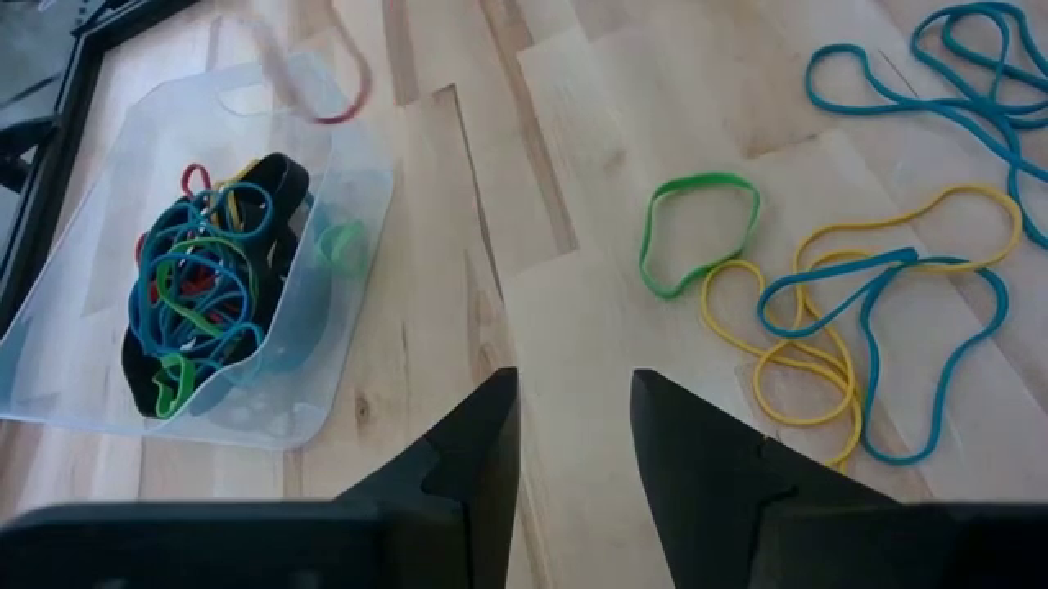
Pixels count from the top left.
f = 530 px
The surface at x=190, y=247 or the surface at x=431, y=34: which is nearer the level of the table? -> surface at x=431, y=34
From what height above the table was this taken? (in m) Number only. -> 0.222
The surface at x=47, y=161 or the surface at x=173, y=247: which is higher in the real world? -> surface at x=173, y=247
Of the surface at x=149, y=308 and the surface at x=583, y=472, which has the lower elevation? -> surface at x=583, y=472
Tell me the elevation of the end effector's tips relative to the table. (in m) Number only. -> 0.117
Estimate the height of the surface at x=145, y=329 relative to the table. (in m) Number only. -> 0.046
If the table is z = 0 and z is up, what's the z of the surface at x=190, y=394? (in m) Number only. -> 0.037
